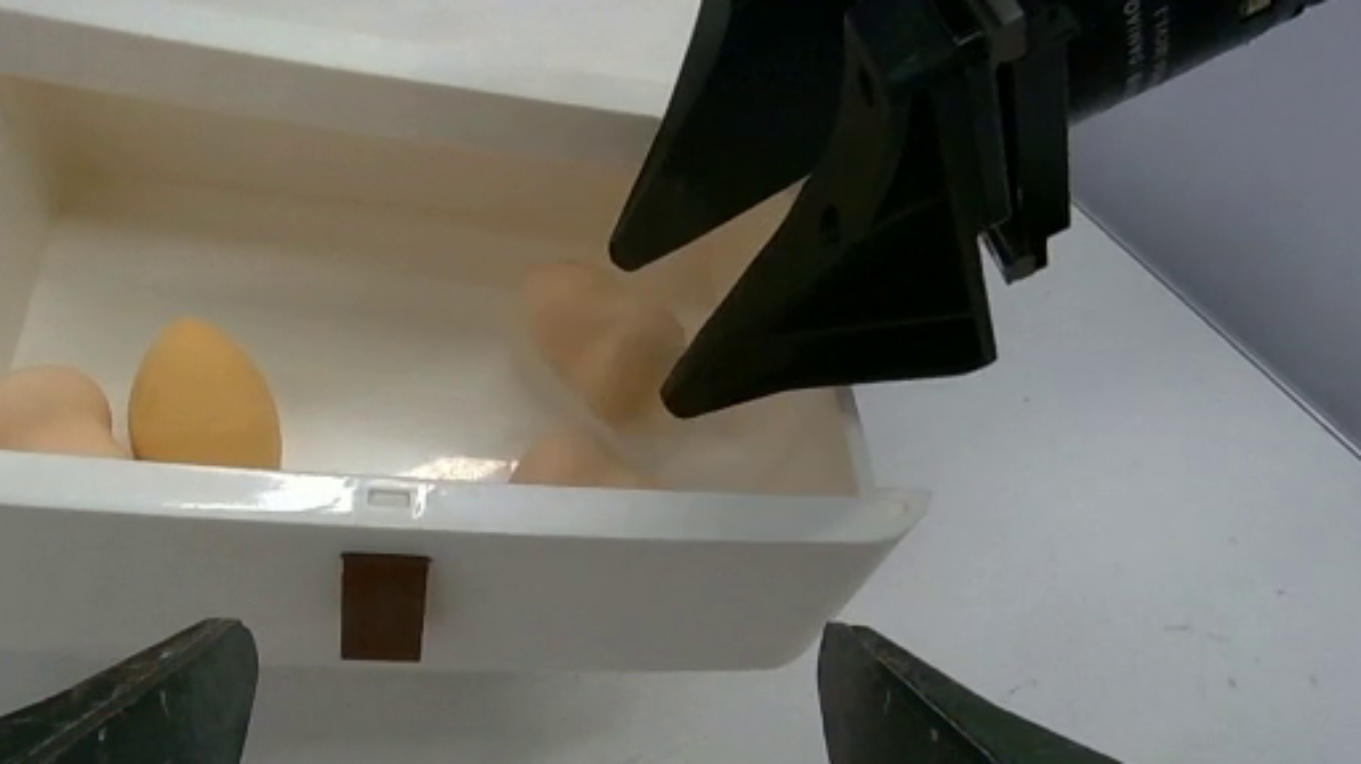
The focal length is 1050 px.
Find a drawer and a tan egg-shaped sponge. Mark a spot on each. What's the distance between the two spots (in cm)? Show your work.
Drawer: at (75, 219), depth ≈ 34.0 cm
Tan egg-shaped sponge: at (201, 411), depth ≈ 27.7 cm
Gap in the image plane ≈ 9.5 cm
Depth gap = 34.0 - 27.7 = 6.3 cm
Distance = sqrt(gap in the image plane^2 + depth gap^2) = sqrt(9.5^2 + 6.3^2) = 11.4 cm
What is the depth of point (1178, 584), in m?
0.569
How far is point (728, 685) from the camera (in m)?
0.480
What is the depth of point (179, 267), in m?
0.341
